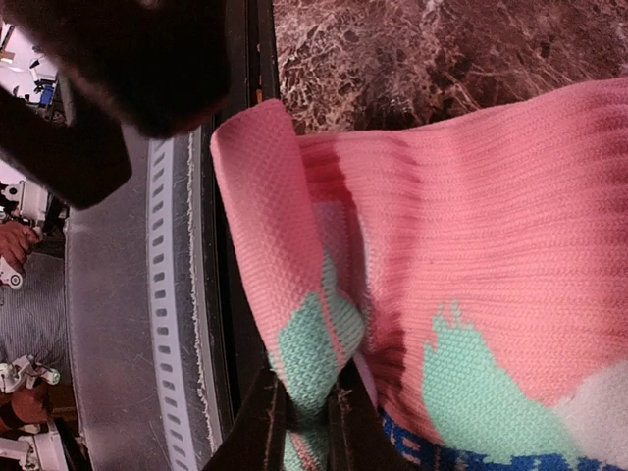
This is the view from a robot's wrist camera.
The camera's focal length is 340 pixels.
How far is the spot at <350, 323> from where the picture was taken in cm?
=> 7.4 cm.
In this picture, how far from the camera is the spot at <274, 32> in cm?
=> 14.0 cm.
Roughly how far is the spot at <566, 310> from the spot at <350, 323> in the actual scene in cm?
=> 4.6 cm.
